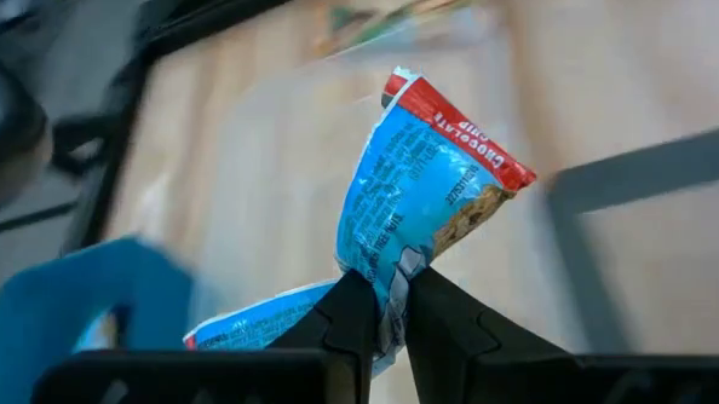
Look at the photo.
> how far away is the surface at (59, 42) from the camera in this shot
Answer in cm. Tell me briefly.
Roughly 299 centimeters from the viewpoint.
> Tell me how far into the scene the blue granola bar near (419, 186) sits, measured from the camera. Answer in cm. Tell me briefly.
It's 9 centimeters away.
> Who's farther from the camera here, the surface at (62, 79) or the surface at (122, 207)? Tell me briefly.
The surface at (62, 79) is the more distant one.
> Is the surface at (239, 154) less than 60 centimeters from the camera?
Yes.
> Could you work out the distance between the surface at (62, 79) and the blue granola bar near (419, 186)? Answer in cm. Tell me briefly.
342 centimeters
> Is the surface at (529, 150) further away from the camera than the surface at (337, 133)?
No.
